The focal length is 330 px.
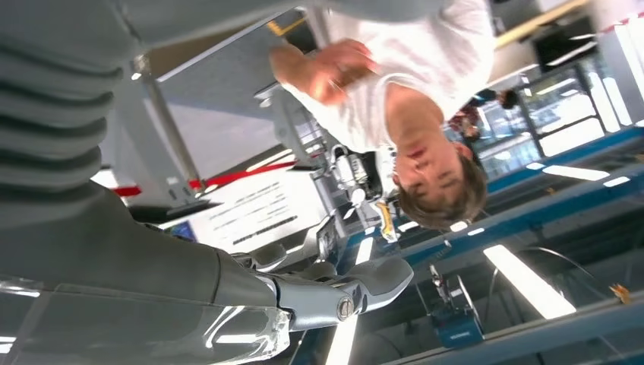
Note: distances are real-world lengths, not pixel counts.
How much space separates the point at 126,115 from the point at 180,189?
0.383 metres

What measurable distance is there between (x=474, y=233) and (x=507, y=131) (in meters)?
2.349

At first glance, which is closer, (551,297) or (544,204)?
(551,297)

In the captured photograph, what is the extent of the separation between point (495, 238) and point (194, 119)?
3.594 meters

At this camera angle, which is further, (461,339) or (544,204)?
(544,204)

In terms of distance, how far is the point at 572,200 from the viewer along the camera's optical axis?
3.669 meters

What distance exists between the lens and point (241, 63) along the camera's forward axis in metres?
2.700

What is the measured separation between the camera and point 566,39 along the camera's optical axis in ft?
8.031

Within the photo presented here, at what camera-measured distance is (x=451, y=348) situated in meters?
2.077

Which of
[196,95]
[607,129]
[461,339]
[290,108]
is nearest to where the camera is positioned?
[461,339]

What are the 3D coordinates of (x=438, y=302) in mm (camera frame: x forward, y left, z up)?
(2147, -771, -761)

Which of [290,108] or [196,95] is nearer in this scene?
[196,95]

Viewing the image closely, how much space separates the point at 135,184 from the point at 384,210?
4.590 ft

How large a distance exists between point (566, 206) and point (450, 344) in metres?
2.704

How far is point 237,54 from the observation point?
256.8cm

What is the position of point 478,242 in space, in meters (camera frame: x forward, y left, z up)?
(3.910, -1.879, -0.674)

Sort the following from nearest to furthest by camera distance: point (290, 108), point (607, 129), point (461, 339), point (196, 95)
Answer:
point (461, 339) → point (196, 95) → point (290, 108) → point (607, 129)

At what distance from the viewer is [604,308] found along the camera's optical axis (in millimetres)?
1940

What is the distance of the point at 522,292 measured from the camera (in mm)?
2505

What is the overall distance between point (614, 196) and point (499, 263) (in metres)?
1.757

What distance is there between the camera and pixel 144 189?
1.419 metres

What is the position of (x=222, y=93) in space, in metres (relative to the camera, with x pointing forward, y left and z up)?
(3.002, 0.913, 0.853)

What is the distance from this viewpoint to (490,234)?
151.80 inches
